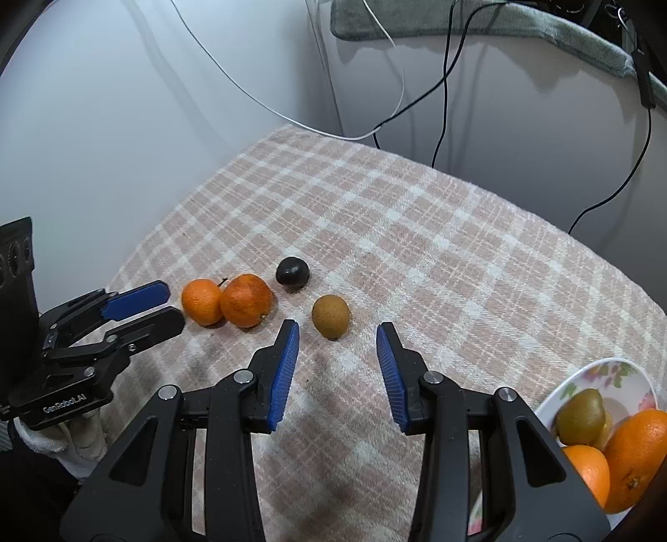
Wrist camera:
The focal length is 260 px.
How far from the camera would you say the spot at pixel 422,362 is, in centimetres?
Approximately 8.7 centimetres.
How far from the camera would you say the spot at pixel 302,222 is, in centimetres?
Approximately 23.0 centimetres.
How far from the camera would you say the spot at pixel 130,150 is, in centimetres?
Approximately 21.6 centimetres.
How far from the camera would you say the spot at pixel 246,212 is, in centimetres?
Approximately 25.6 centimetres.
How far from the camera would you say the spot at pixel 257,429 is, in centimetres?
Approximately 6.2 centimetres.
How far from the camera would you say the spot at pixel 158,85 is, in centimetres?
Approximately 19.9 centimetres.
